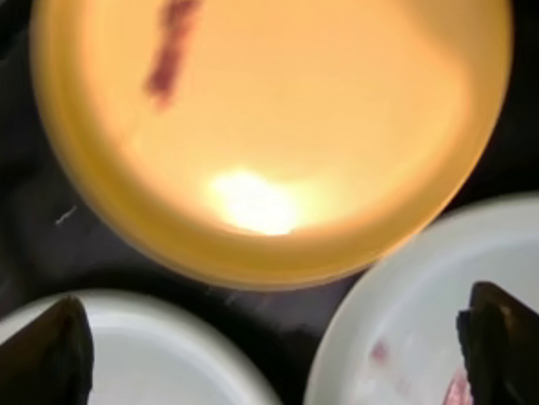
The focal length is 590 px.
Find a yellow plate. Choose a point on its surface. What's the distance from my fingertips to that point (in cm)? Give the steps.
Where the fingertips would meet: pixel (260, 339), depth ≈ 9.5 cm
Yellow plate: pixel (273, 37), depth ≈ 23.6 cm
Forward = object depth − fingertip depth = 23.6 − 9.5 = 14.1 cm
Right of the fingertips ≈ 0.5 cm
Down from the fingertips ≈ -6.9 cm
Distance = √(forward² + right² + down²) = √(14.1² + 0.5² + (-6.9)²) = 15.7 cm
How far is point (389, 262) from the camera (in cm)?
21.5
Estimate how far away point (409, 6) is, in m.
0.22
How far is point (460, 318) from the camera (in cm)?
21.9
